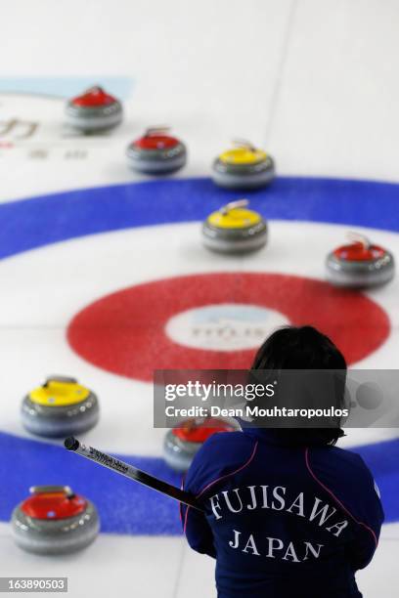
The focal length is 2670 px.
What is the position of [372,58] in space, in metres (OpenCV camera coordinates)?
(1.26, -1.76, 19.52)

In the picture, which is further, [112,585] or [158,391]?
[158,391]

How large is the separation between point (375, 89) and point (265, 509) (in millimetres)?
12852

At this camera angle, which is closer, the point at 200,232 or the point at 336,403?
the point at 336,403

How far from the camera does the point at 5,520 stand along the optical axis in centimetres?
934

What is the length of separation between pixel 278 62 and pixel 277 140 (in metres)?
2.71

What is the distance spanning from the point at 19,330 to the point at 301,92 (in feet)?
21.6

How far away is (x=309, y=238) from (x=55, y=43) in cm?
721

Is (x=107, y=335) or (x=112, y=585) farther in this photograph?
(x=107, y=335)

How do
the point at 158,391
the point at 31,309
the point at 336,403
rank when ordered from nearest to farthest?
the point at 336,403, the point at 158,391, the point at 31,309

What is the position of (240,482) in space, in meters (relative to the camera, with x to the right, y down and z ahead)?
(0.09, 0.39, 5.73)

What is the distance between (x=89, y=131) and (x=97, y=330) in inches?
210

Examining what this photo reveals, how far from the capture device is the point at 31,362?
11609 millimetres

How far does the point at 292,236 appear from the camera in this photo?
46.3 ft

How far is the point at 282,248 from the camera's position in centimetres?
1384

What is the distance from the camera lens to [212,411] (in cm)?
639

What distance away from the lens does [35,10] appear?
73.0ft

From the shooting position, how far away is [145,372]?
11.4m

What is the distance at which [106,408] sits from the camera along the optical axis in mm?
10805

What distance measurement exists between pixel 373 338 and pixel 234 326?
27.4 inches

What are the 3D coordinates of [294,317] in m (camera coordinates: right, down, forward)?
(0.44, 0.08, 12.28)

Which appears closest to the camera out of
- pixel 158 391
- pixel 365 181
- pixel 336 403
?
pixel 336 403

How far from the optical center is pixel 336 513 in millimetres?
5754
